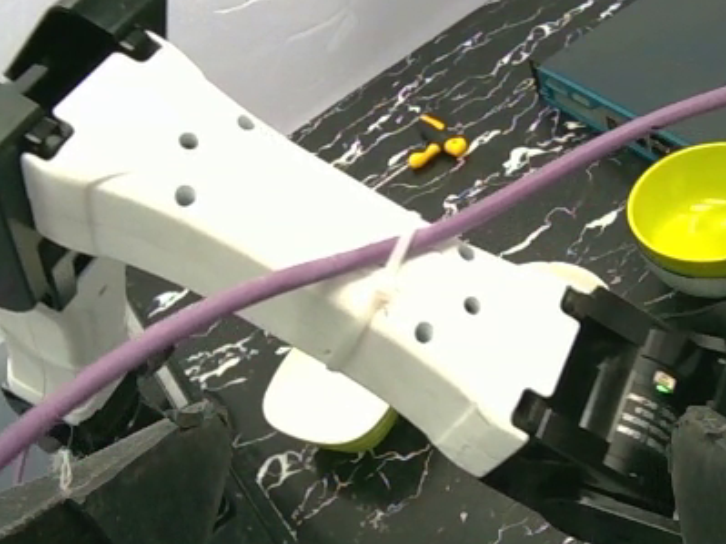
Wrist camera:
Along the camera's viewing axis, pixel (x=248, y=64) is 85.0 centimetres out.
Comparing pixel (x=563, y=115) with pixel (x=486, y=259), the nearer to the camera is pixel (x=486, y=259).
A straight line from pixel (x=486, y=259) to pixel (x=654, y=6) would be 59.7 centimetres long.
